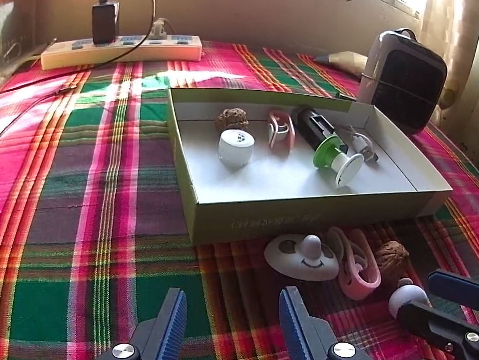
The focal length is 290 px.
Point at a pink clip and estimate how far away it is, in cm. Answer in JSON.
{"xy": [279, 121], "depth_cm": 26.3}
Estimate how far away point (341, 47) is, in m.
0.575
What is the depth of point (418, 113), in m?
0.318
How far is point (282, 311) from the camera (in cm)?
11.0
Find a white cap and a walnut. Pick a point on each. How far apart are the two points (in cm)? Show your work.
White cap: pixel (235, 142), depth ≈ 21.6 cm
Walnut: pixel (232, 117), depth ≈ 23.0 cm
Gap in the image plane ≈ 2.6 cm
Depth gap = 23.0 - 21.6 = 1.4 cm
Total distance = √(gap in the image plane² + depth gap²) = √(2.6² + 1.4²) = 3.0 cm
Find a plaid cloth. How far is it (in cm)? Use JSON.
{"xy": [61, 244], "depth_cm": 15.6}
